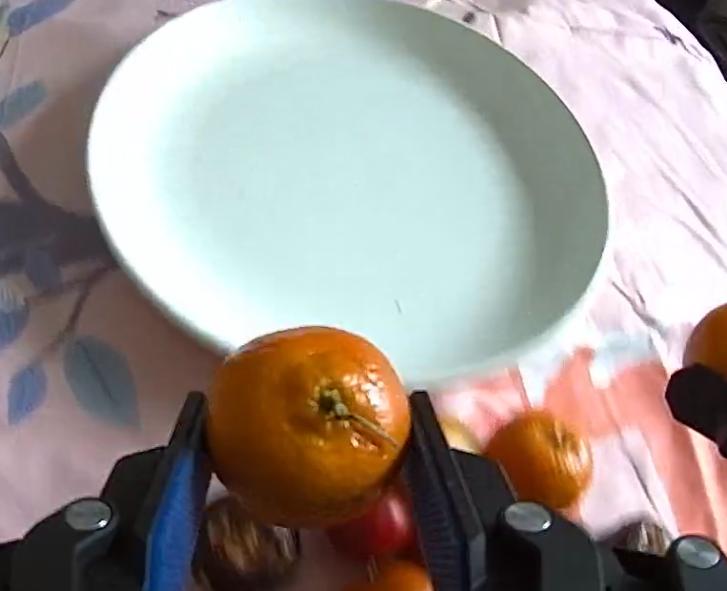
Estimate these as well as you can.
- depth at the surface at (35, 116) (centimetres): 27.5
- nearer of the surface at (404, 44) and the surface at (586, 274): surface at (586, 274)
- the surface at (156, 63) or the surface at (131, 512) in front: surface at (131, 512)
